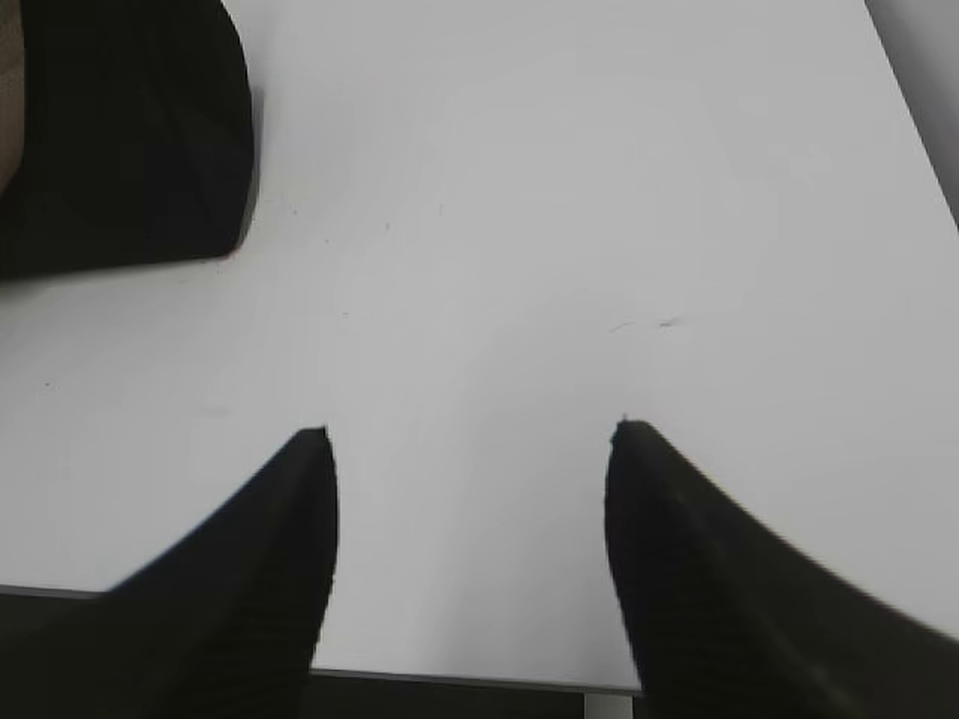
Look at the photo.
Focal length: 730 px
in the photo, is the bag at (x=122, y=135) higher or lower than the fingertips higher
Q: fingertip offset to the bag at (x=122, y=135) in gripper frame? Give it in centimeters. left: 17.2 cm; up: 0.9 cm; forward: 28.5 cm
